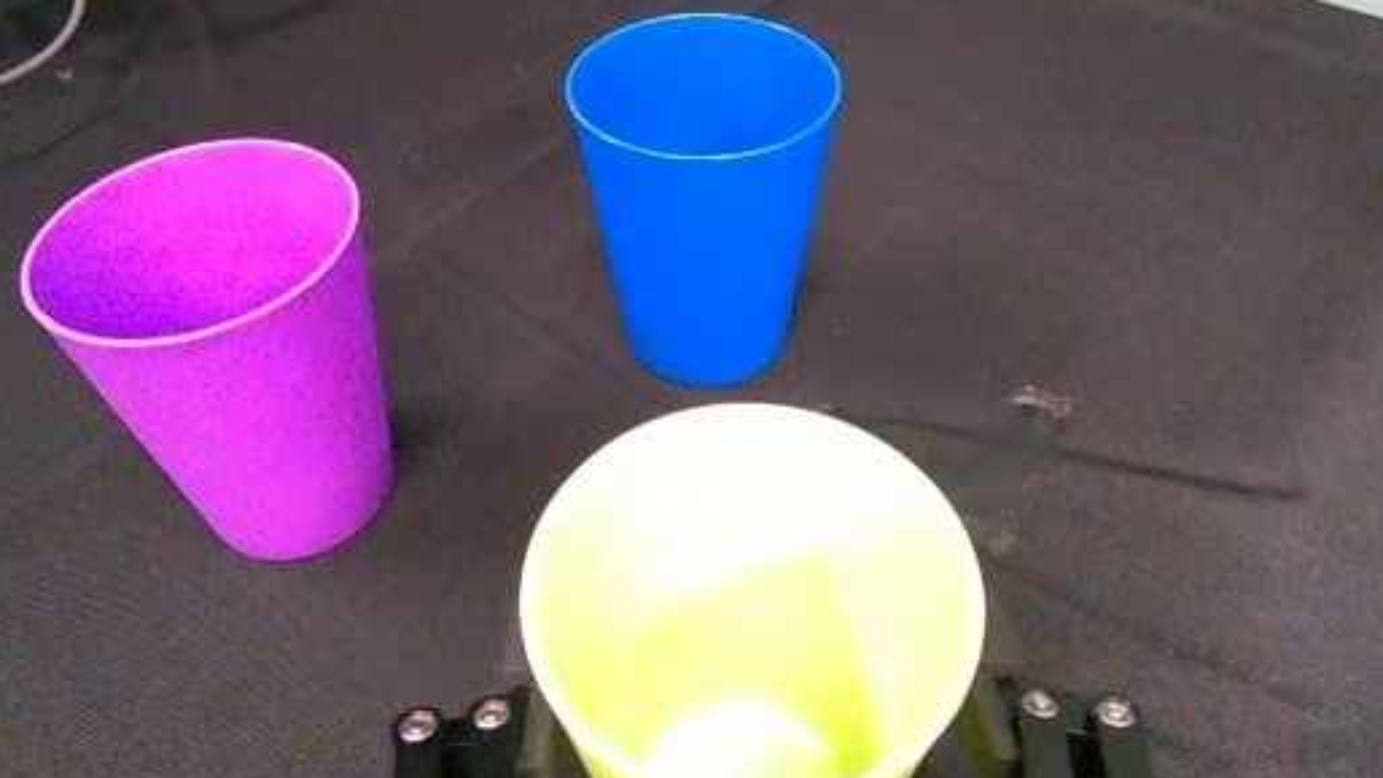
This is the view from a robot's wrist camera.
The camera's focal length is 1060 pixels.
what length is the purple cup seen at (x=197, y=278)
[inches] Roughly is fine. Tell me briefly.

Estimated 4 in.

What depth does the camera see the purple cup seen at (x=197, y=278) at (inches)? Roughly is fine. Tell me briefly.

10 in.

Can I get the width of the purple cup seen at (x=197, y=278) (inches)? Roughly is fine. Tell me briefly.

Roughly 2 in.

